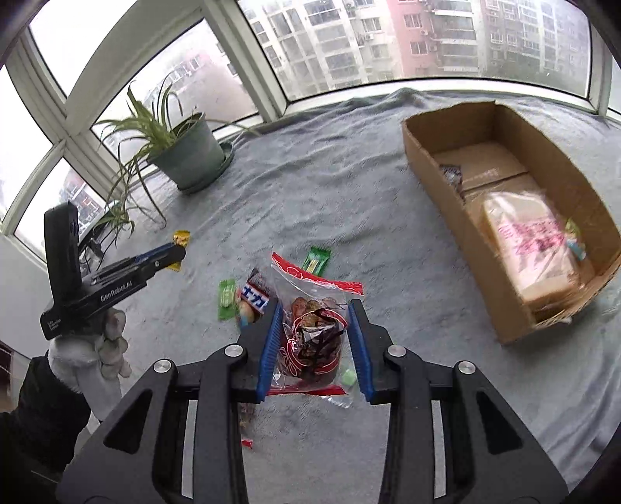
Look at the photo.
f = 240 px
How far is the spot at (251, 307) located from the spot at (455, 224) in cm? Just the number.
20.9
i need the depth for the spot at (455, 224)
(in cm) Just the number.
18.7
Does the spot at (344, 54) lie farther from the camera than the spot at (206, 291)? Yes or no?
yes
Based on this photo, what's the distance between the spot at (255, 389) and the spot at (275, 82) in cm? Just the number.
53.3
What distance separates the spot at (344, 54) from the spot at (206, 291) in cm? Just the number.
48.9
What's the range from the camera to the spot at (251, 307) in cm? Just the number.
22.6
